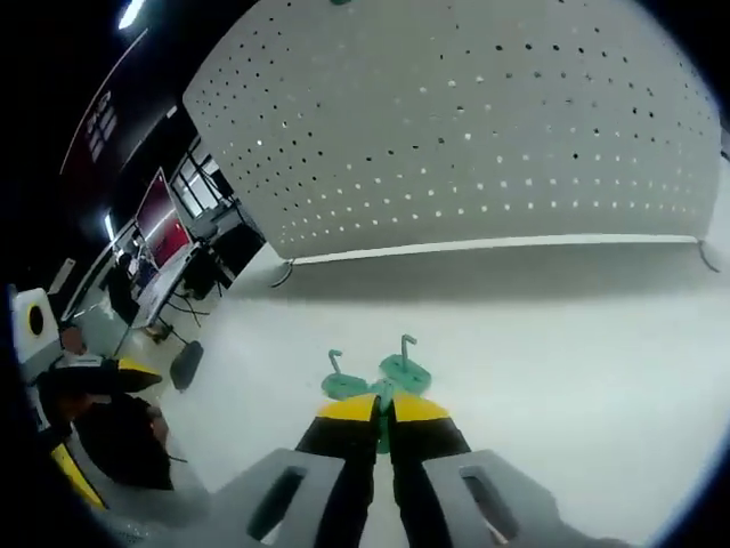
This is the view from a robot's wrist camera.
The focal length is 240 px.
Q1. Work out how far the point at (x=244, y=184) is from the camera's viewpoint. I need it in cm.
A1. It's 30.4 cm away.

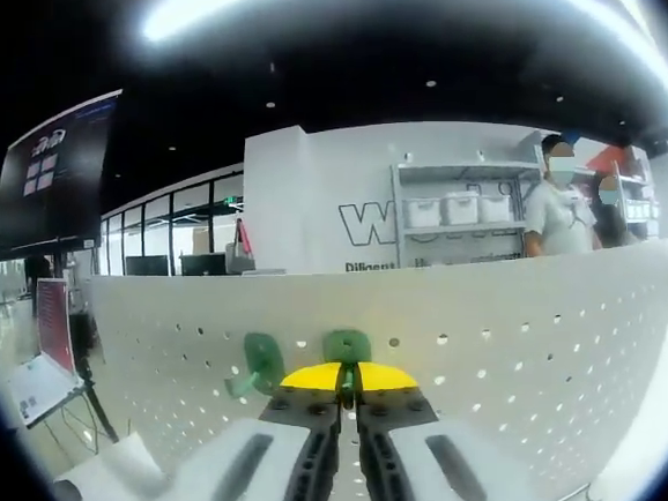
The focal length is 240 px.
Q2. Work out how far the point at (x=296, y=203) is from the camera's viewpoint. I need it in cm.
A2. It's 260.0 cm away.

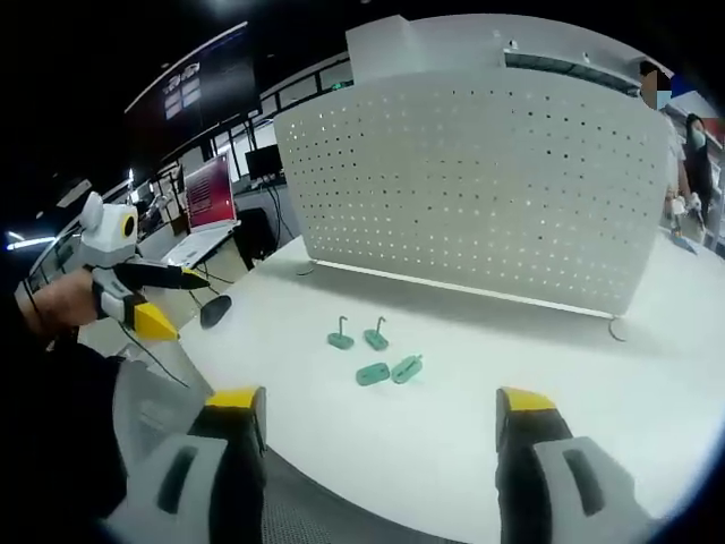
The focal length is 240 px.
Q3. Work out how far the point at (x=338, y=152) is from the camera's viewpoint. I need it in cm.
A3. It's 38.0 cm away.

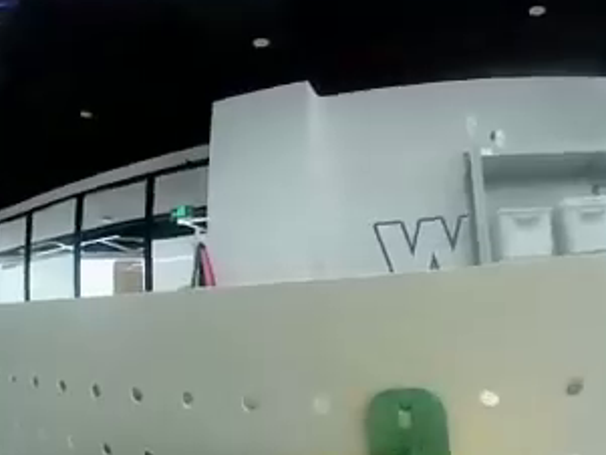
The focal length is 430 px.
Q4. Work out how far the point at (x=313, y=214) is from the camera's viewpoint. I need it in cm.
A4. It's 267.3 cm away.

